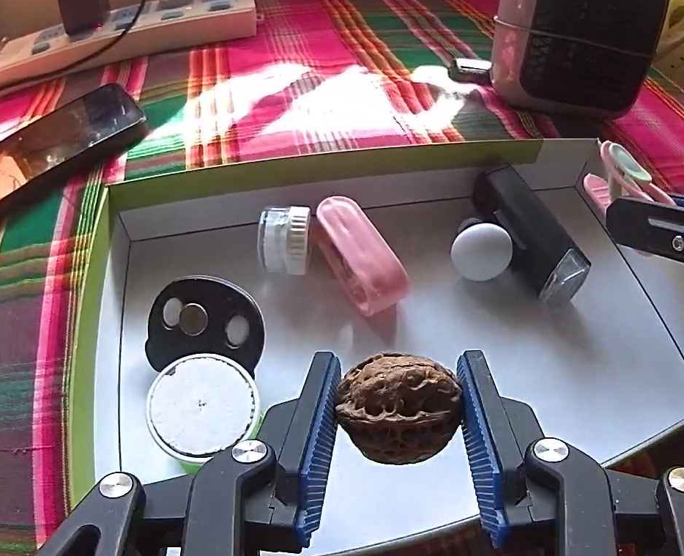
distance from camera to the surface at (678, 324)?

~16.6 centimetres

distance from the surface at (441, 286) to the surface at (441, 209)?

~4.5 centimetres

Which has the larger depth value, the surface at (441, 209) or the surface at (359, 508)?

The surface at (441, 209)

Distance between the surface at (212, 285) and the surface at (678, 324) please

~20.1 centimetres

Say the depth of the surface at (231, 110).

~26.1 centimetres

